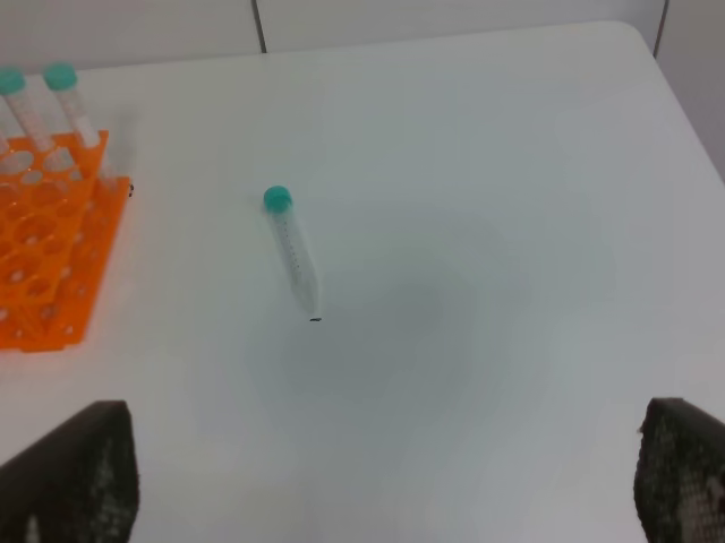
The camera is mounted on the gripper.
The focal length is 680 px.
Using the camera on the wrist, should the hand be nudged up or down to point right at the test tube near (61, 79)?
up

Work out how far the test tube near (61, 79) is from the camera's viewpoint. (Unit: inches)
18.5 inches

right shift needed to reach the test tube near (61, 79)?
no

